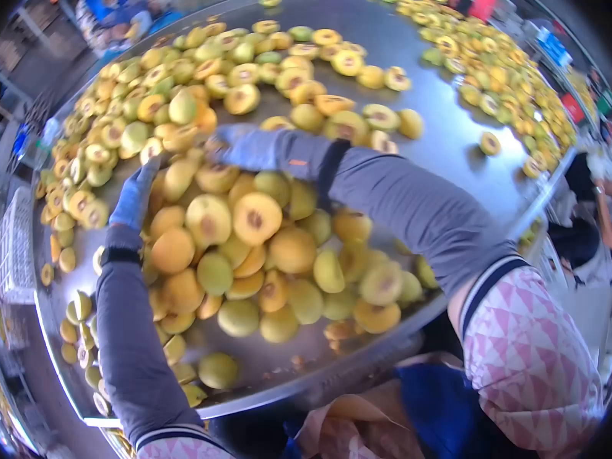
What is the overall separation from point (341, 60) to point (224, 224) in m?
0.453

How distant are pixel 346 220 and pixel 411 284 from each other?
144 mm

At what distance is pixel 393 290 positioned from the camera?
316 millimetres

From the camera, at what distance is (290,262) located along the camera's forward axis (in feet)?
1.060

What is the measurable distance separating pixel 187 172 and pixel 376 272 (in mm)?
311

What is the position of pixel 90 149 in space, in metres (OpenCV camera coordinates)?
(-0.495, -0.192, 0.345)

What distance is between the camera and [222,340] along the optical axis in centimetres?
45.4

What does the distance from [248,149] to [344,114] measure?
7.93 inches

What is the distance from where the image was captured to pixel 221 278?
305 mm

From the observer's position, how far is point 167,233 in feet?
0.892

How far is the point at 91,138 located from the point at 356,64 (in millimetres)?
642

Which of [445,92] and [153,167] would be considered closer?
[153,167]

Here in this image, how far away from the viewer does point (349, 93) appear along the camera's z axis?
482mm

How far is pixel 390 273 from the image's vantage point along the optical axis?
318 millimetres

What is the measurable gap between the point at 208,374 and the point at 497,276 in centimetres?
40.8

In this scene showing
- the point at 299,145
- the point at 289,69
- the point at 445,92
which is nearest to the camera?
the point at 299,145

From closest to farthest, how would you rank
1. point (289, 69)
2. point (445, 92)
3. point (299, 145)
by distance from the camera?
point (299, 145) → point (289, 69) → point (445, 92)

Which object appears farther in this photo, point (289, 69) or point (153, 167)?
point (289, 69)

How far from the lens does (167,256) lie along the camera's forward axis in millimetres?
276

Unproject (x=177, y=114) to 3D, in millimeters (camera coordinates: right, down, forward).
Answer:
(-244, -226, 365)

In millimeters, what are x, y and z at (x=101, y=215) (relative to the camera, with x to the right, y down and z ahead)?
(-463, -36, 381)

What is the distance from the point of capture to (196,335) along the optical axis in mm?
409
